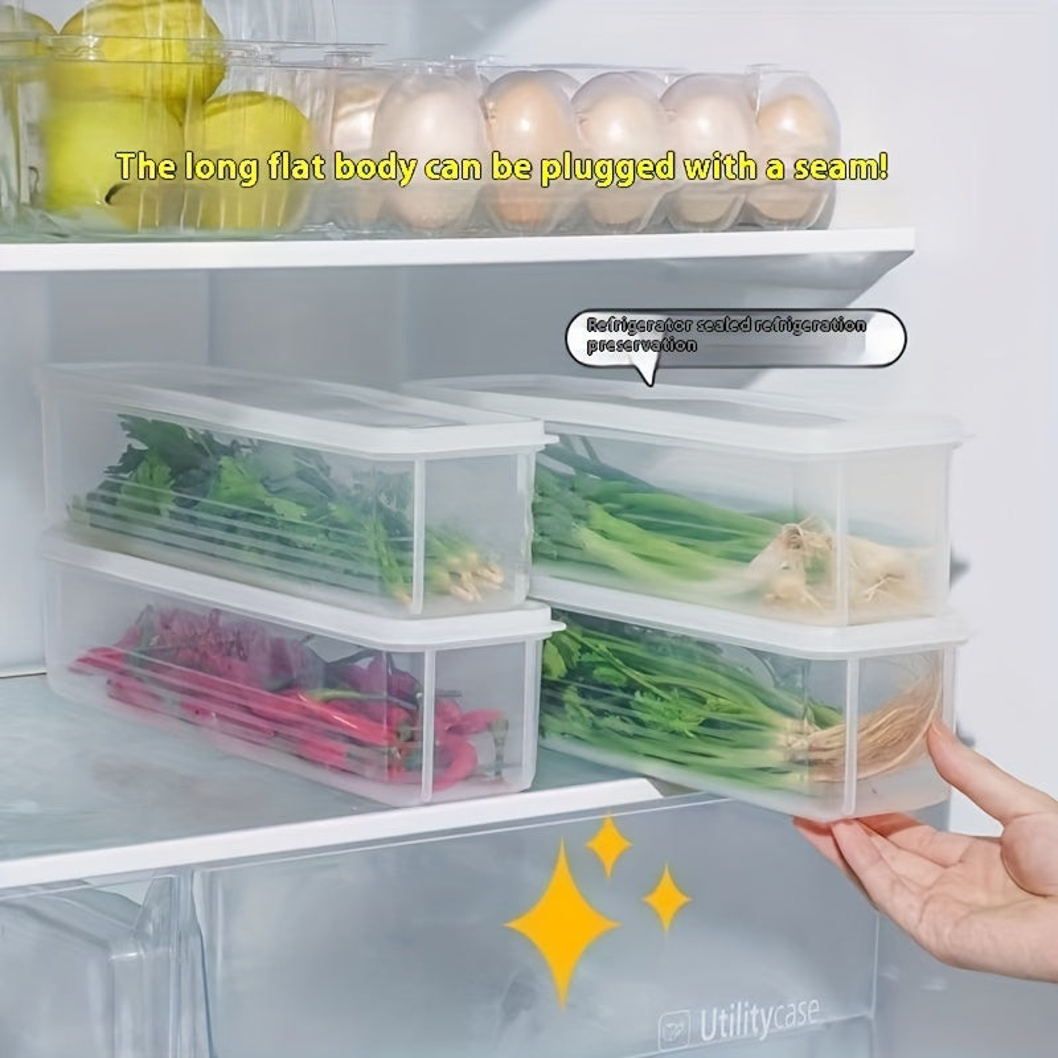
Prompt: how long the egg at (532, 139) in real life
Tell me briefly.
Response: End to end, the egg at (532, 139) spans about 6.4 cm.

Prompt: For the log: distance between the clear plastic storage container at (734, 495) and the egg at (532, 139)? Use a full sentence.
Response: Taking depth into account, the clear plastic storage container at (734, 495) and the egg at (532, 139) are 16.3 cm apart.

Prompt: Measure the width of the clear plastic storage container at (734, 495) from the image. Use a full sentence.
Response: A grasp on the clear plastic storage container at (734, 495) requires a jaw opening of about 8.5 cm.

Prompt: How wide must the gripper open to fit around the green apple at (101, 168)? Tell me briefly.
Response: Measured across, the green apple at (101, 168) comes to 5.6 cm.

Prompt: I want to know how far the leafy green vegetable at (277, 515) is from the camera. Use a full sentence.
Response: Seen from the camera, the leafy green vegetable at (277, 515) lies at a depth of 117.8 cm.

